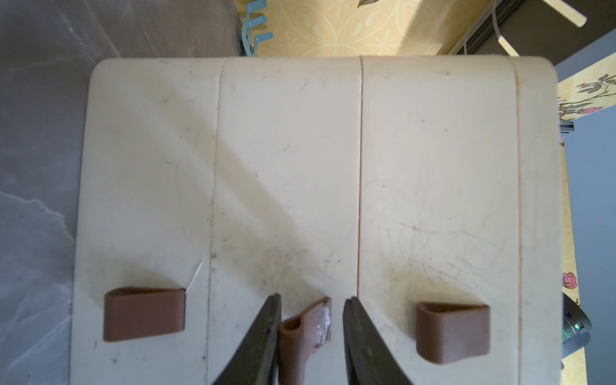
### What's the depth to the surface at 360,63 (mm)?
114

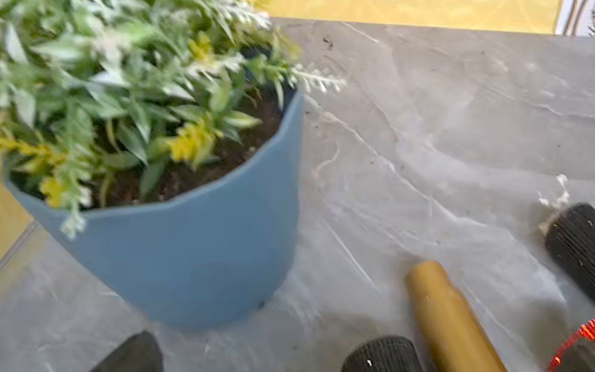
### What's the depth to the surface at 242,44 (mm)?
182

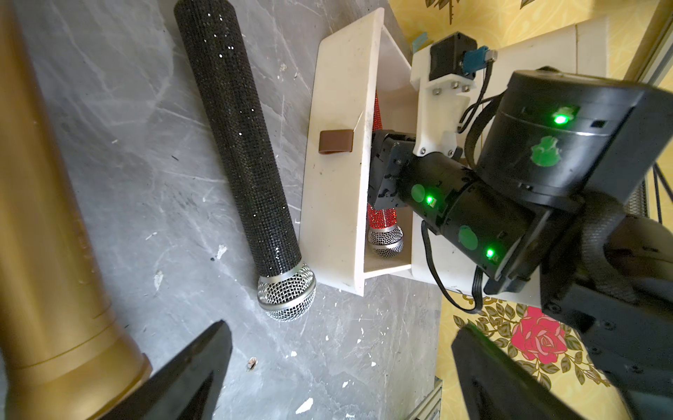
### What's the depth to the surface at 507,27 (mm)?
451

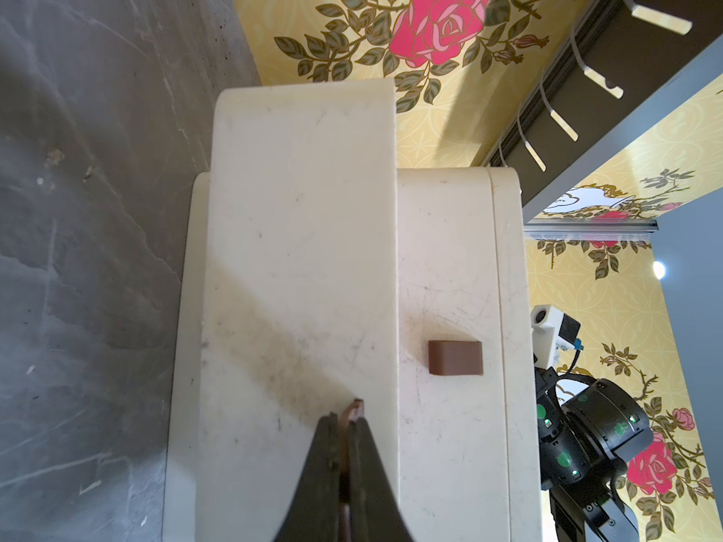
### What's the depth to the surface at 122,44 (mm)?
155

